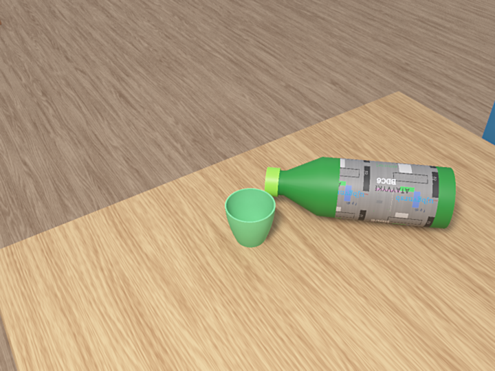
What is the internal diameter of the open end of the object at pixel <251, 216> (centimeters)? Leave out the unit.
4.5
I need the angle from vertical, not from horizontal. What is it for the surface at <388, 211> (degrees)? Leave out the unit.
4
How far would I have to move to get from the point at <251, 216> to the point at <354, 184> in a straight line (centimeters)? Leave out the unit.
10.7
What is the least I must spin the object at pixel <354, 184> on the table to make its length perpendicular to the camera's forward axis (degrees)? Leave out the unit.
9
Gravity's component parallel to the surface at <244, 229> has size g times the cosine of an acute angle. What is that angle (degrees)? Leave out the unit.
7
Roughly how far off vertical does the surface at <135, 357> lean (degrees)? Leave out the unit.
90
